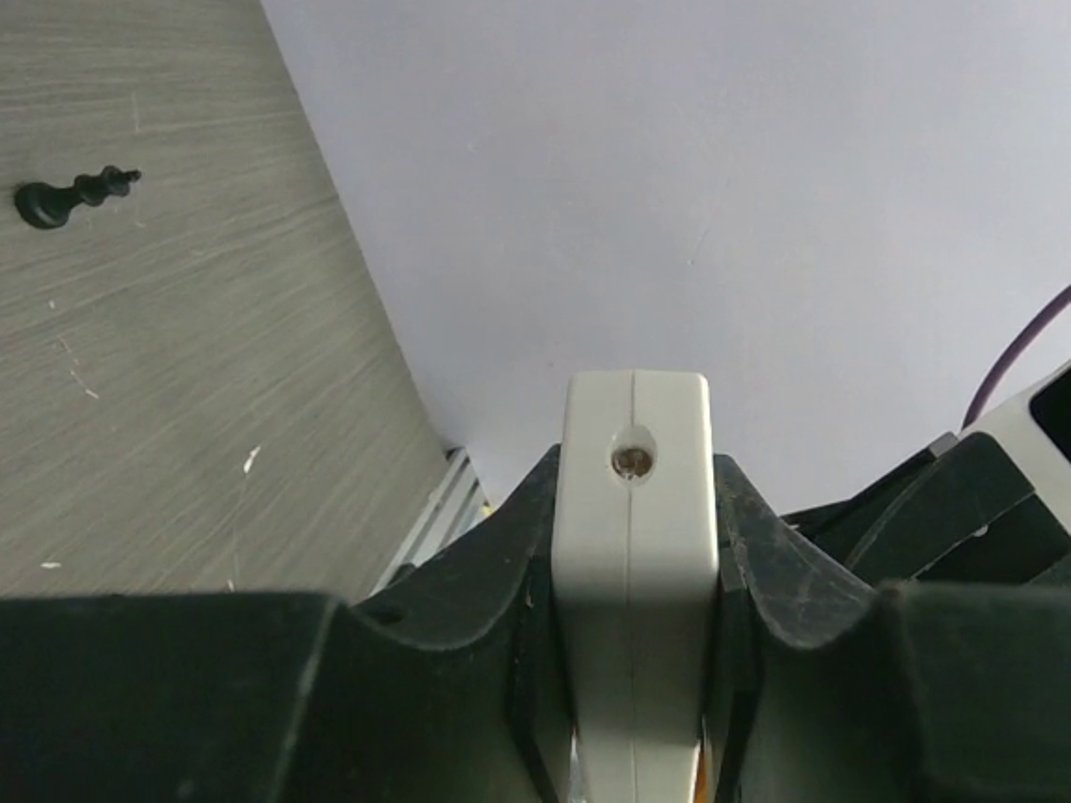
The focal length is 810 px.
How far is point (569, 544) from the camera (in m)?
0.09
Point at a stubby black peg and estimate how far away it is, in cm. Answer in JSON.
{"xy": [43, 202], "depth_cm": 42.4}
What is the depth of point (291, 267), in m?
0.67
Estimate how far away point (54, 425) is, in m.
0.41
